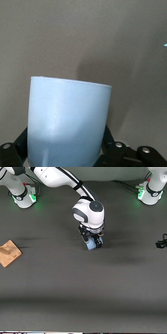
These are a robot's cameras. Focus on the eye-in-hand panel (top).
How far back from the lens is the spot at pixel (55, 110)? [inches]

4.0

What depth does the camera see the cup at (67, 118) at? [inches]

4.0

how far away is the spot at pixel (60, 105) from the camera in this shot
[inches]

4.0

what's the real distance the cup at (67, 118) to the spot at pixel (143, 19)
[inches]

7.3

How much depth separates the spot at pixel (97, 113) from the spot at pixel (116, 89)? [inches]

3.9

How far is the spot at pixel (78, 153) away from the spot at pixel (55, 110)? [inches]

1.6

Depth estimate for the spot at pixel (143, 19), please. [inches]

7.9

Determine whether the spot at pixel (78, 153) is positioned farther from the camera than the spot at pixel (164, 5). Yes or no?

No.

